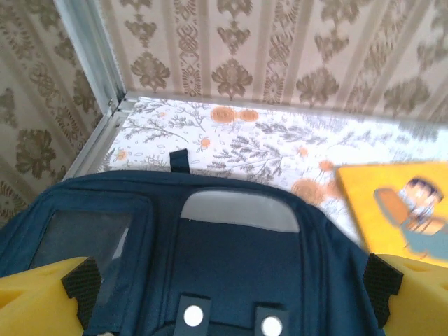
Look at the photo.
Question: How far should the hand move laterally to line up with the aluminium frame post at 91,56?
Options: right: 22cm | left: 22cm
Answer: left: 22cm

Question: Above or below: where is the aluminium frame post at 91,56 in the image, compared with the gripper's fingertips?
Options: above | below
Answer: above

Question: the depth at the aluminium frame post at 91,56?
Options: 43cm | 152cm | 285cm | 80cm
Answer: 43cm

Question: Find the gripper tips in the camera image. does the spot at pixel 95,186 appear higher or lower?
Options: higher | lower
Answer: higher

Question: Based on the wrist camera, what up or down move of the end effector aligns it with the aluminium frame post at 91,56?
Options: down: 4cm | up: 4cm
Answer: up: 4cm

